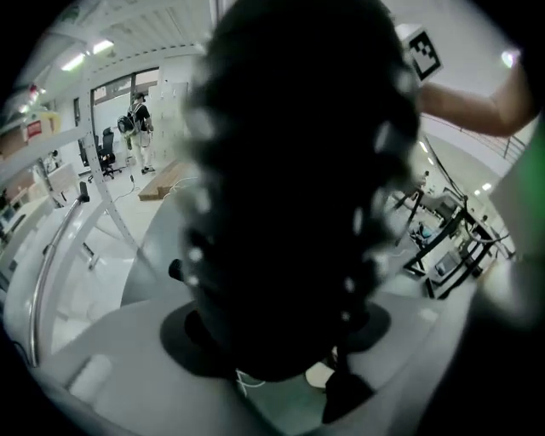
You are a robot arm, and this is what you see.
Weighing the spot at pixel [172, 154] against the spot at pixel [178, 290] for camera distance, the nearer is the spot at pixel [178, 290].
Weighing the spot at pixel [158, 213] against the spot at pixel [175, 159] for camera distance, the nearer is the spot at pixel [158, 213].
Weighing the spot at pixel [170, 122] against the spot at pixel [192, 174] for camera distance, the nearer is the spot at pixel [192, 174].
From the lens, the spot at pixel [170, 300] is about 44 cm away.
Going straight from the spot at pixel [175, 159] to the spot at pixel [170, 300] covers 312 cm.
